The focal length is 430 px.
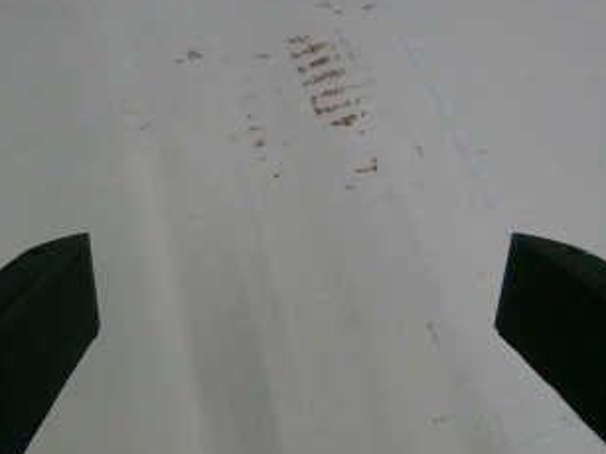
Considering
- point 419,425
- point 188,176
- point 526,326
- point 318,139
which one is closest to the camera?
point 526,326

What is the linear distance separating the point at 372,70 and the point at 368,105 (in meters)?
0.027

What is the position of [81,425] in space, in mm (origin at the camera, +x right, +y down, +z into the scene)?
(-102, 92, 188)

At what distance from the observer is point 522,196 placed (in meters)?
0.265

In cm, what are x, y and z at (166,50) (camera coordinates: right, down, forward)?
(-8.6, -11.1, 26.1)

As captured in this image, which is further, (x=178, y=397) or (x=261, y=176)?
(x=261, y=176)

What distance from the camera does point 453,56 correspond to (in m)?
0.293

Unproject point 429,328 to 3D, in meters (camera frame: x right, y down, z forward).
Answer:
(0.064, 0.052, 0.229)

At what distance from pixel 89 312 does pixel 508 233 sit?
0.765ft

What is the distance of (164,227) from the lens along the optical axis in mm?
224

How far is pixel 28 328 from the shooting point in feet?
0.212

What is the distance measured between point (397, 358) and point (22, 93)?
0.258 meters

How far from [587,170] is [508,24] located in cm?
11.4

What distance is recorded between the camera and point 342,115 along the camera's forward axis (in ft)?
0.867

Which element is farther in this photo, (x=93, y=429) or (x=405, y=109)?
(x=405, y=109)

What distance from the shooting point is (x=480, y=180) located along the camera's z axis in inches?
10.40

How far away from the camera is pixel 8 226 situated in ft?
0.691

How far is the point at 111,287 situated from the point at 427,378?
0.165 m

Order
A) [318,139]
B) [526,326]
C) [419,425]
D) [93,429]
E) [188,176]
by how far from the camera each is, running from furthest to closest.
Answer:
[318,139], [188,176], [419,425], [93,429], [526,326]

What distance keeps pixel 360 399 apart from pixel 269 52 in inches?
8.26

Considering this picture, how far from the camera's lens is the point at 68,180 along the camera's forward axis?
0.224m

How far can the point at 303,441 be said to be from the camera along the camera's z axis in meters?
0.202

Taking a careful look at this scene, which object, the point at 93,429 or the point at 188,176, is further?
the point at 188,176
